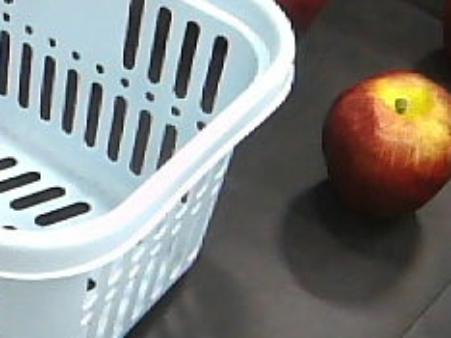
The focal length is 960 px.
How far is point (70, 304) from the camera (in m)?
0.368
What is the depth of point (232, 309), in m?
0.500
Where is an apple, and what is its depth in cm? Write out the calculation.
Pixel: (396, 126)
Edges: (394, 70), (394, 215)
Apparent size = 215 - 70 = 145 px
Actual size ~ 7.9 cm
Distance = focal length * actual size / apparent size = 960 * 7.9 / 145 = 52.3 cm
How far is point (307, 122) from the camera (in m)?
0.611
